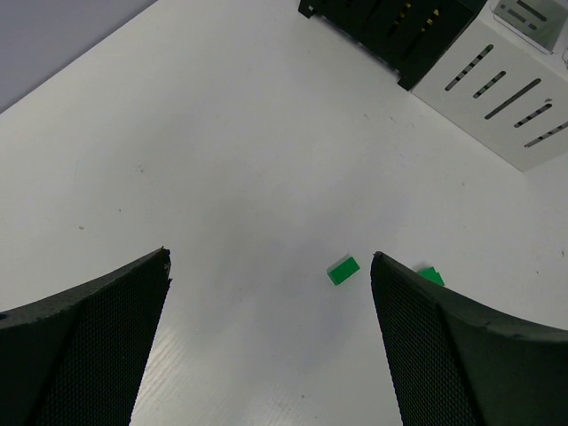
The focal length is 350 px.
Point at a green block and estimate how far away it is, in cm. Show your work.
Position in the image: (346, 266)
Edge pixels: (330, 279), (354, 261)
Size in the image = √((354 − 330)² + (279 − 261)²) = 30 px
Actual size ≈ 3.3 cm
Depth = focal length × actual size ÷ size in the image = 350 × 3.3 ÷ 30 = 38.5 cm
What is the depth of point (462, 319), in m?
0.078
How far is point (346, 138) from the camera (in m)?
0.428
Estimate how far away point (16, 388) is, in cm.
6.5
